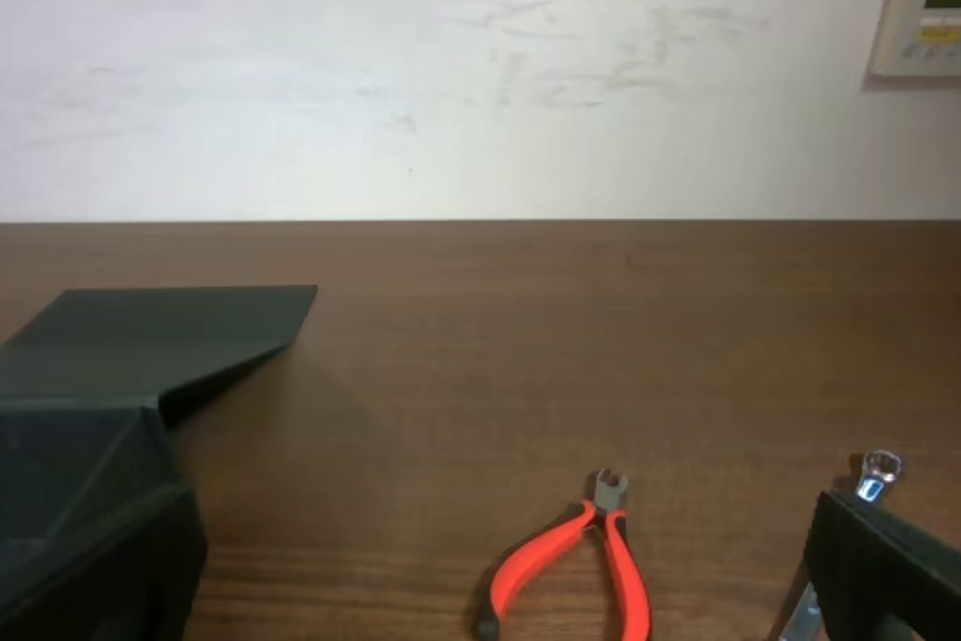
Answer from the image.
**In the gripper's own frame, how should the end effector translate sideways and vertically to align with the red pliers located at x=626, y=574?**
0.052 m to the right / 0.152 m down

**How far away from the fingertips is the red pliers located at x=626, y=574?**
0.202 m

